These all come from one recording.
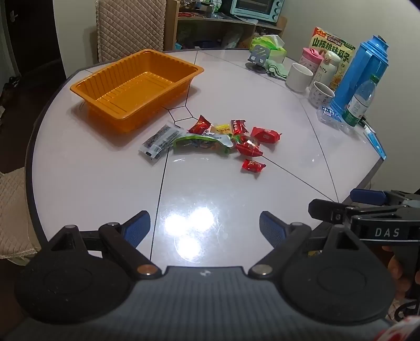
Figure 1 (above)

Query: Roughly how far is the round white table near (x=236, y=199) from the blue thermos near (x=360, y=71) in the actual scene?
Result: Approx. 58.5 cm
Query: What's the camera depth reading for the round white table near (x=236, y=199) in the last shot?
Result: Approx. 33.9 cm
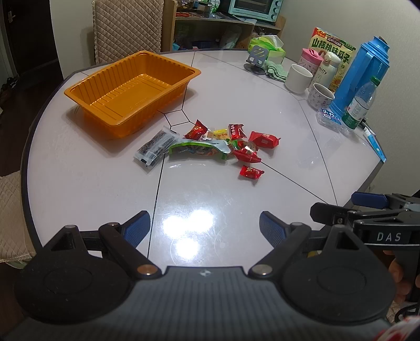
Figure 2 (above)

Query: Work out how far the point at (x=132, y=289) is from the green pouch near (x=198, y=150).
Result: Approx. 32.2 cm
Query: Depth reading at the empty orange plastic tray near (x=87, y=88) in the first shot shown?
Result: Approx. 39.2 cm
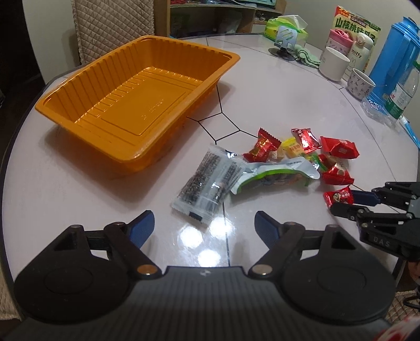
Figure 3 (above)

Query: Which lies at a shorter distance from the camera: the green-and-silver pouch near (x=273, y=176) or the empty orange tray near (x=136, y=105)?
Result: The green-and-silver pouch
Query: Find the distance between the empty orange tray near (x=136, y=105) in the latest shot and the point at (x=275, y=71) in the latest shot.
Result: Approx. 34.0 cm
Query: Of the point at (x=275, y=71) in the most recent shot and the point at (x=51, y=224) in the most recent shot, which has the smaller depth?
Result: The point at (x=51, y=224) in the most recent shot
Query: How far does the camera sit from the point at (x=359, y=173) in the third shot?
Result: Approx. 26.1 cm
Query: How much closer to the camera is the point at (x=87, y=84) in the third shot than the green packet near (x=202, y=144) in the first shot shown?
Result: 11.5 cm
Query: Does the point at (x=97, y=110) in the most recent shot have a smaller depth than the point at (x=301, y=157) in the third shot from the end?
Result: Yes
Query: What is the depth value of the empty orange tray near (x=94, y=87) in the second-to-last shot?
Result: Approx. 40.9 cm
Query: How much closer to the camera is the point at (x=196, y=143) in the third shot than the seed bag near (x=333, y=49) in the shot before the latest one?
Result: 31.0 cm
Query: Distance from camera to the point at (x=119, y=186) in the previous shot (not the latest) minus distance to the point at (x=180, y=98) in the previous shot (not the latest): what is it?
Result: Approx. -16.3 cm
